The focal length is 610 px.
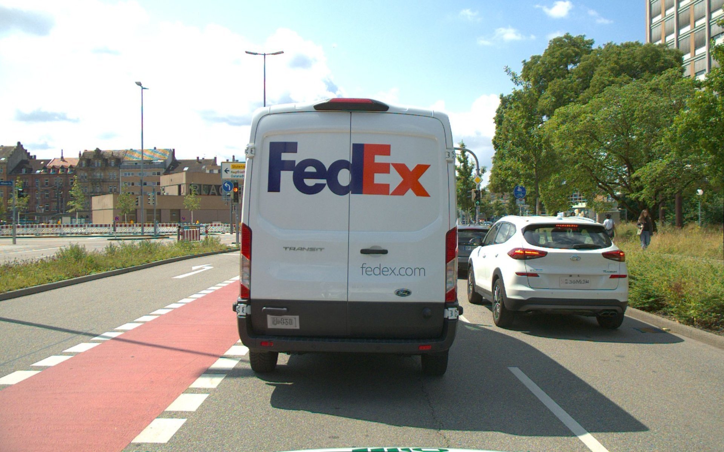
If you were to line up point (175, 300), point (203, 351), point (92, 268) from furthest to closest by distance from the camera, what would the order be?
point (92, 268), point (175, 300), point (203, 351)

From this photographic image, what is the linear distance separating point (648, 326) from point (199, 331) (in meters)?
6.77

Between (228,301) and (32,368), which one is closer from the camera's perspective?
(32,368)

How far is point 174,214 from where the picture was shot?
78.8 m

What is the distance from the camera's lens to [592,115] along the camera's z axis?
30.1m

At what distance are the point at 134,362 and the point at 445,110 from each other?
4094 mm

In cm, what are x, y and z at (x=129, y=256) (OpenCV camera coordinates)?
(-698, 96, 1785)

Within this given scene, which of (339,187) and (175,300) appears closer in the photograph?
(339,187)

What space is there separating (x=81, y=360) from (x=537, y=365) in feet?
16.4

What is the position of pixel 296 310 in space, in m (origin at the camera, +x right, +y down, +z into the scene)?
(-0.60, 0.71, 5.14)

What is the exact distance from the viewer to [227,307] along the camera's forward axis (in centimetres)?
1080

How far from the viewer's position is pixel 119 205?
67.9 m

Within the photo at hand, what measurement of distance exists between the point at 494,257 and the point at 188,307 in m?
5.31

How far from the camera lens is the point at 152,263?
1880cm

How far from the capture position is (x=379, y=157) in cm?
530

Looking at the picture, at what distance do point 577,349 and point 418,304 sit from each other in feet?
10.9

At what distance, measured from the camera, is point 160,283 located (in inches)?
564

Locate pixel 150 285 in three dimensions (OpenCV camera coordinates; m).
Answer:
(-4.96, 1.38, 13.87)

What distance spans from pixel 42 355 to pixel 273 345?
318 centimetres

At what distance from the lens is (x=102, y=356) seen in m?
6.83

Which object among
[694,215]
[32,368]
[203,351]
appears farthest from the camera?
[694,215]

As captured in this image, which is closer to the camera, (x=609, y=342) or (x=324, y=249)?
(x=324, y=249)

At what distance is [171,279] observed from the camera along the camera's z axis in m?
15.3
